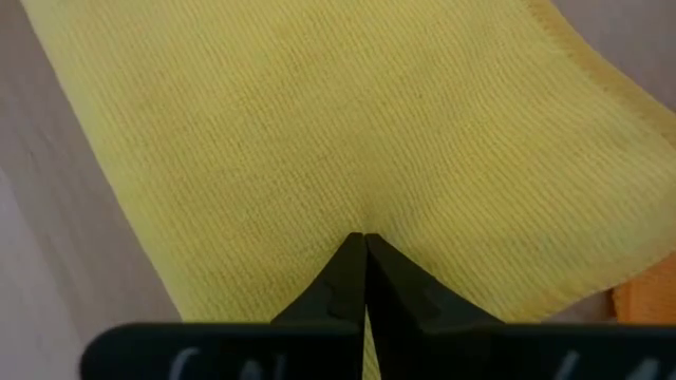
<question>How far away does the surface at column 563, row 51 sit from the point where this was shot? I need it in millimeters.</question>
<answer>112</answer>
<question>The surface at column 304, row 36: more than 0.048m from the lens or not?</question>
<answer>Yep.</answer>
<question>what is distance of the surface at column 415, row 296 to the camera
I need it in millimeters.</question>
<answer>65</answer>
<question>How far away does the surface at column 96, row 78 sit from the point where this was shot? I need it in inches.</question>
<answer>4.3</answer>
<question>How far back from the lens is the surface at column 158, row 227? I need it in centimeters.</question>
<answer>10.8</answer>
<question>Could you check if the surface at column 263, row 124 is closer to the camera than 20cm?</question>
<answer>Yep.</answer>
